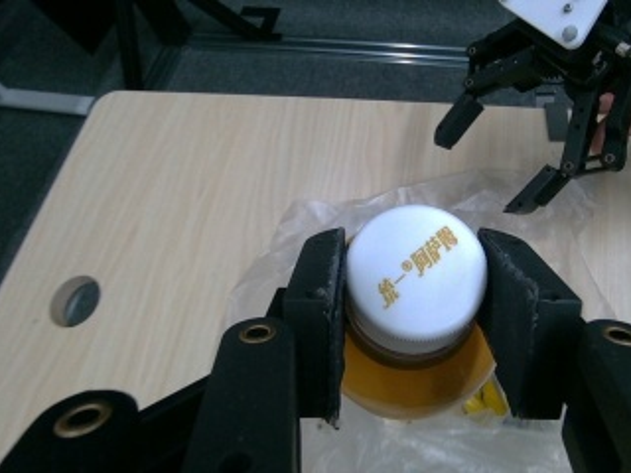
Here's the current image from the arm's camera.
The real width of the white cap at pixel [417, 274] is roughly 1.2 in.
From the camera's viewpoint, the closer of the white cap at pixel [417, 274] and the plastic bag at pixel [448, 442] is the white cap.
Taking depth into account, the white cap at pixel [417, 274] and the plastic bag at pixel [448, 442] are 10.6 in apart.
